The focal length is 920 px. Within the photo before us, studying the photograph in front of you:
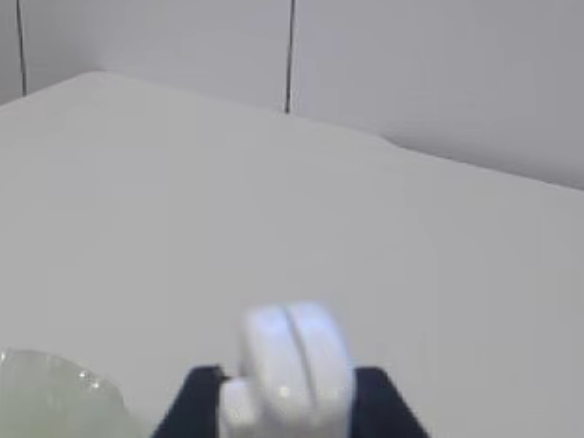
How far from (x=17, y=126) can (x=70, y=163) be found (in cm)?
13.0

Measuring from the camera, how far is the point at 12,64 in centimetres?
132.4

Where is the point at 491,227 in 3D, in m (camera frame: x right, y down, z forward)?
(0.187, 0.008, 0.861)

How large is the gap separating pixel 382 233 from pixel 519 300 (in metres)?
0.150

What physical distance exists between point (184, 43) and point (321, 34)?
7.81 inches

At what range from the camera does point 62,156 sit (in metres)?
0.970

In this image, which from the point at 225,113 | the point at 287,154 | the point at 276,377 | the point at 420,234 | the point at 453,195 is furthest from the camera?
the point at 225,113

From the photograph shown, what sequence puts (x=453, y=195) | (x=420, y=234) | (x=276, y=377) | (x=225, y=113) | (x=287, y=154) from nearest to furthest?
(x=276, y=377) < (x=420, y=234) < (x=453, y=195) < (x=287, y=154) < (x=225, y=113)

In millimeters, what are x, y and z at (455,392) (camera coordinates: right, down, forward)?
(113, 119, 636)

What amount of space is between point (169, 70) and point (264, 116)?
16.8 centimetres

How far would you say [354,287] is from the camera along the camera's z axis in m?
0.754

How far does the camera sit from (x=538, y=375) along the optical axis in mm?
657

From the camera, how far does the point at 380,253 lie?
80.8 cm

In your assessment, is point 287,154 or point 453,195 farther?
point 287,154

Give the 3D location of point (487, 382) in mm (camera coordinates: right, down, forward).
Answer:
(137, 115, 648)

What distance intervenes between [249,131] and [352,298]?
368 millimetres

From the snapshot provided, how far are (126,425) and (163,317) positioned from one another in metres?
0.196

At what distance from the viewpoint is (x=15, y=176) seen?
0.917 m

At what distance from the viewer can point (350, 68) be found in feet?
3.449

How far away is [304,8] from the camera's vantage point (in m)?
1.052

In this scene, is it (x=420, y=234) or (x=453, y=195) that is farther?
(x=453, y=195)

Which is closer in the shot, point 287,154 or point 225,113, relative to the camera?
point 287,154

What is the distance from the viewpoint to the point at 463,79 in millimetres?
988
